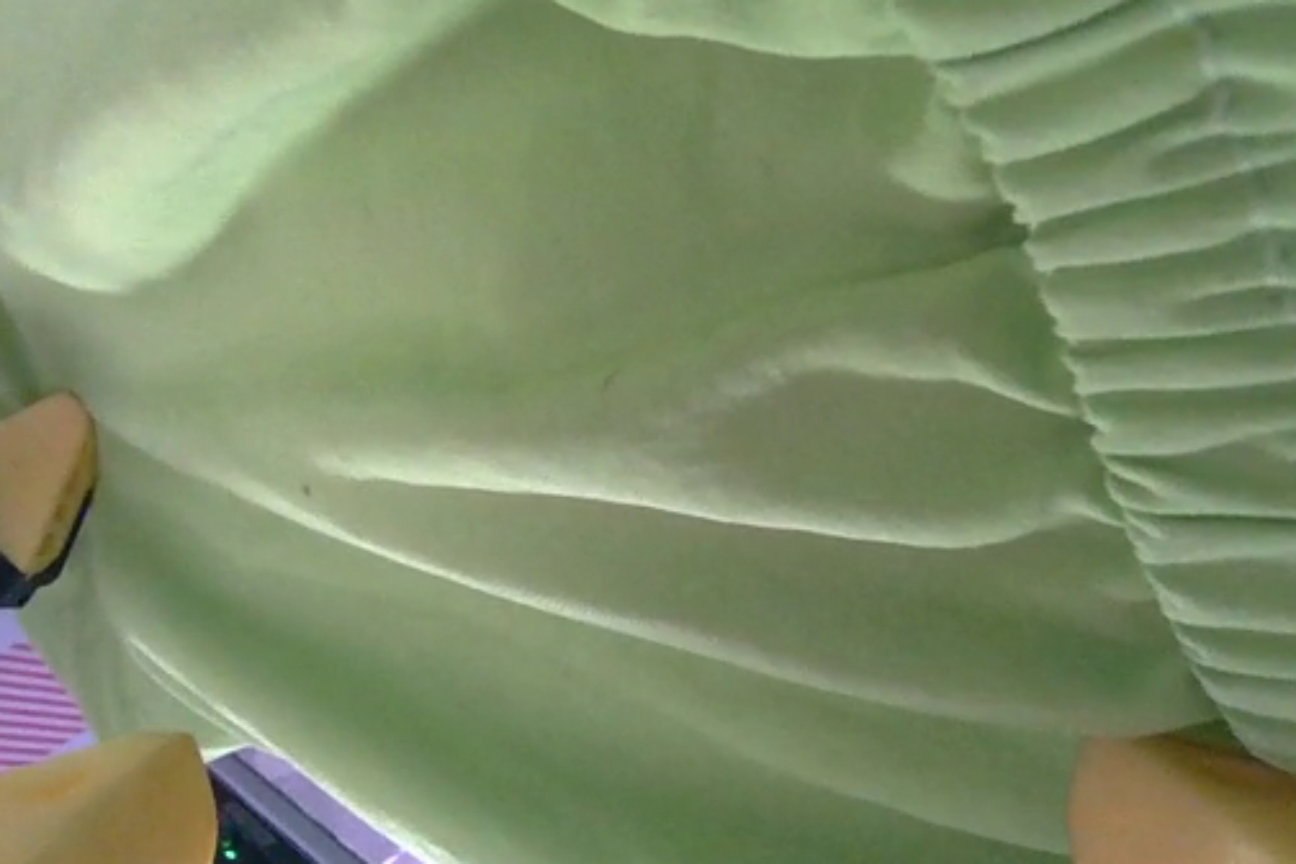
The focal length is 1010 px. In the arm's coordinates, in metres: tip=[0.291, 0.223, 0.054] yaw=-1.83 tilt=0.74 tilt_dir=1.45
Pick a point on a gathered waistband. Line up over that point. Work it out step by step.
Gathered waistband: pixel (1215, 168)
Going straight down, the gripper lands at: (800, 629)
Offset right in the image ≈ 0.026 m
Offset up in the image ≈ 0.058 m
Image right, in the arm's axes = (cos(yaw), sin(yaw)) = (cos(-1.83), sin(-1.83)) = (-0.256, -0.967)
Image up, in the arm's axes = (-sin(yaw), cos(yaw)) = (0.967, -0.256)
Move = offset right × image right + offset up × image up = 0.026 × (-0.256, -0.967) + 0.058 × (0.967, -0.256) = (0.049, -0.040) m
Goal = tip + move = (0.291, 0.223) + (0.049, -0.040) = (0.340, 0.183) m
Distance to move = √(0.049² + (-0.040)²) = 0.063 m
Lined up before the move (within 0.02 m)? 0.063 ≥ 0.02, so no
